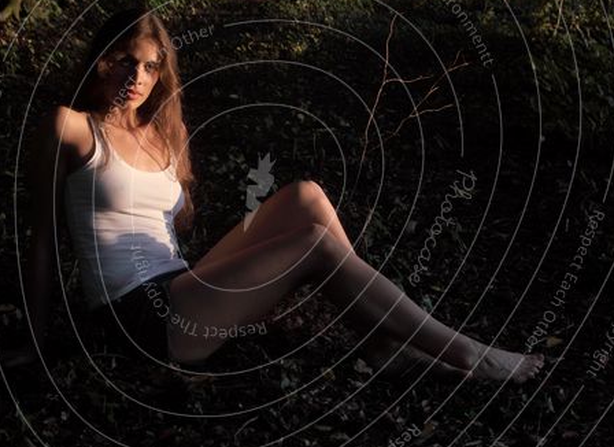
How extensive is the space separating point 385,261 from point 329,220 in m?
1.65

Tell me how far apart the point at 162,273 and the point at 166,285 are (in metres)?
0.08

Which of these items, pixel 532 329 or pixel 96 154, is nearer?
pixel 96 154

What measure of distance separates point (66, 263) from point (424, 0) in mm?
10363

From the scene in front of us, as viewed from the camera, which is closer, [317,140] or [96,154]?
[96,154]

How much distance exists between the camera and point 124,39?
3.94m

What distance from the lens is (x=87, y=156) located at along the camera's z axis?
4.00m

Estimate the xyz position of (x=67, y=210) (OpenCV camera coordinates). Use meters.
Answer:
(-0.93, -0.05, 4.02)

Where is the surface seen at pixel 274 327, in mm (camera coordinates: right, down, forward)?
(-152, 488, 4901)

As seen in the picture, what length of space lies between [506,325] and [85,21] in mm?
7777

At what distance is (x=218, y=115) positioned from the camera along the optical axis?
24.7 feet

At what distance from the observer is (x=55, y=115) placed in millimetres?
3870

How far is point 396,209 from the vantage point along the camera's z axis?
6.52 metres

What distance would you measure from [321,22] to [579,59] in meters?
2.61

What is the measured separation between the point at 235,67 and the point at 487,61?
8.79ft

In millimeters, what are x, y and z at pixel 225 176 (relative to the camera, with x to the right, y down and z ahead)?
(-536, -310, 6820)

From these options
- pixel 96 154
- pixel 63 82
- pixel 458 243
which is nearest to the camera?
pixel 96 154

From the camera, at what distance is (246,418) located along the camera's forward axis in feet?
13.8

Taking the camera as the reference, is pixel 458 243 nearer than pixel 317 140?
Yes

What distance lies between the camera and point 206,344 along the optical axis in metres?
4.26

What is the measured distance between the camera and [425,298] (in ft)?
17.7

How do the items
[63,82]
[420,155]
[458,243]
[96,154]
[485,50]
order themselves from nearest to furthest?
[96,154] → [458,243] → [420,155] → [63,82] → [485,50]

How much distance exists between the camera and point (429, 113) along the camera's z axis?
8296 millimetres
